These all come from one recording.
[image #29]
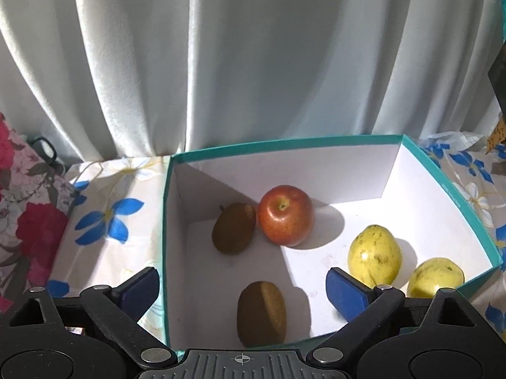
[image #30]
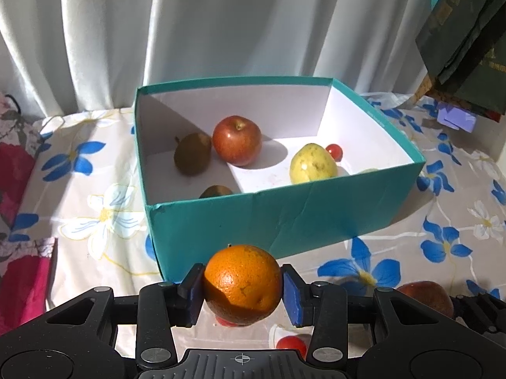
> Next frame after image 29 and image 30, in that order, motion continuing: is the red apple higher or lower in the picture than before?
higher
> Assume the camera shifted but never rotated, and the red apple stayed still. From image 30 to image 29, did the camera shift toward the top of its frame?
yes
